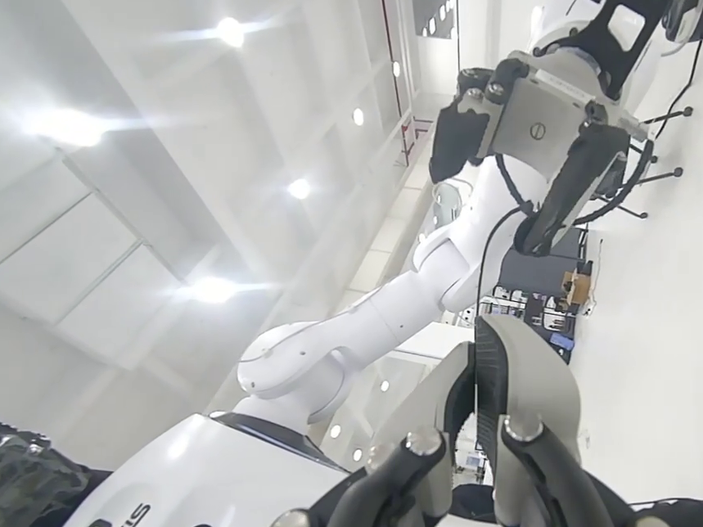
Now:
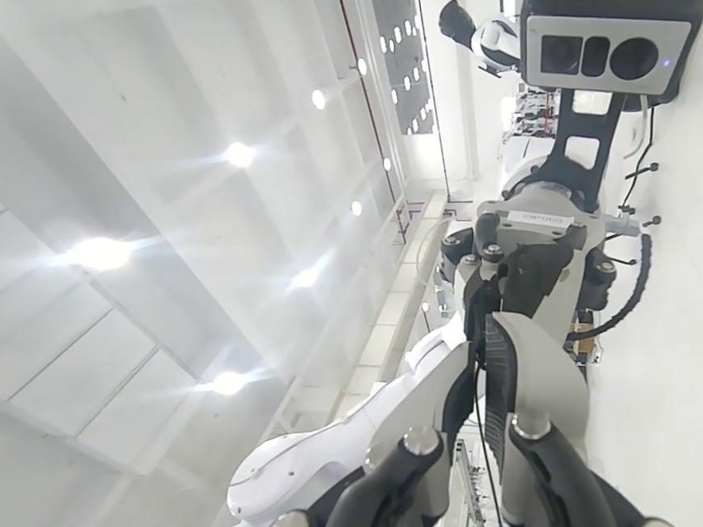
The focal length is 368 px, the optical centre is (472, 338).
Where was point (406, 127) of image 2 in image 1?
[421, 26]
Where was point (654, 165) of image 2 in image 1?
[688, 110]
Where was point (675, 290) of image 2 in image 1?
[680, 248]
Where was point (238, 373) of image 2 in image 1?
[224, 281]
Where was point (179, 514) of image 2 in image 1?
[165, 410]
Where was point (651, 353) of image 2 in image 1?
[643, 309]
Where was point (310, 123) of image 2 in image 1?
[313, 4]
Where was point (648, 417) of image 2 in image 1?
[628, 371]
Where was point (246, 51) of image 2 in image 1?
out of view
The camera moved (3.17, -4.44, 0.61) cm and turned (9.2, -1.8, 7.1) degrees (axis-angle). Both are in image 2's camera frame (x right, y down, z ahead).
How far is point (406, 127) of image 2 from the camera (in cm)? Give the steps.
Same point in image 1: (421, 26)
Lens distortion: small
With the camera's turn undone = (421, 26) rotated by (-9.2, 1.8, -7.1) degrees = (407, 124)
Disparity in y = 124 - 127 = -3 px, too small to triangulate
Estimated depth ~ 684.6 cm
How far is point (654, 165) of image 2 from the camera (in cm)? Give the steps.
Same point in image 1: (688, 110)
Lens distortion: small
With the camera's turn undone = (688, 110) rotated by (-9.2, 1.8, -7.1) degrees = (660, 159)
Disparity in x = 660 - 654 = 6 px, too small to triangulate
Estimated depth ~ 255.3 cm
